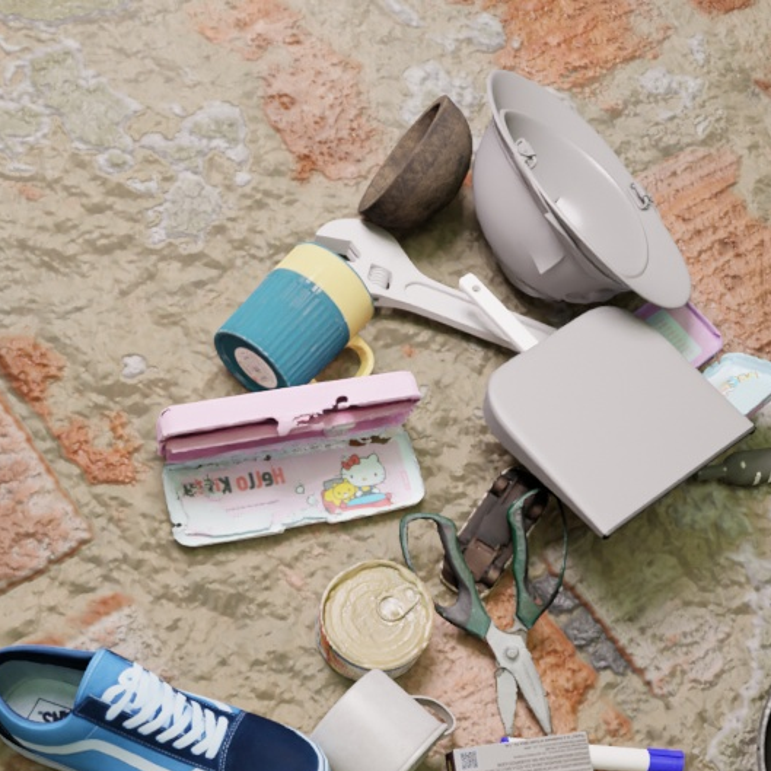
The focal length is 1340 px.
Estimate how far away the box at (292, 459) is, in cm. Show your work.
Opposite edges: (162, 479), (410, 441)
Real span ≈ 19.2 cm
Span in pixels = sqrt((410 - 162)^2 + (479 - 441)^2) = 251 px
Distance from the camera = focal length * real span / span in pixels = 1340 * 19.2 / 251 = 102.5 cm
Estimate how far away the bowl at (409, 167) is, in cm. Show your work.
Opposite edges: (457, 105), (369, 224)
Real span ≈ 12.5 cm
Span in pixels = sqrt((457 - 369)^2 + (224 - 105)^2) = 148 px
Distance from the camera = focal length * real span / span in pixels = 1340 * 12.5 / 148 = 113.2 cm
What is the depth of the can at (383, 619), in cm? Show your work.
Opposite edges: (395, 561), (395, 678)
Real span ≈ 8.8 cm
Span in pixels = 678 - 561 = 117 px
Distance from the camera = focal length * real span / span in pixels = 1340 * 8.8 / 117 = 100.8 cm
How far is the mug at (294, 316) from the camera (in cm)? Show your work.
Opposite edges: (349, 265), (238, 382)
Real span ≈ 12.8 cm
Span in pixels = sqrt((349 - 238)^2 + (382 - 265)^2) = 161 px
Distance from the camera = focal length * real span / span in pixels = 1340 * 12.8 / 161 = 106.5 cm
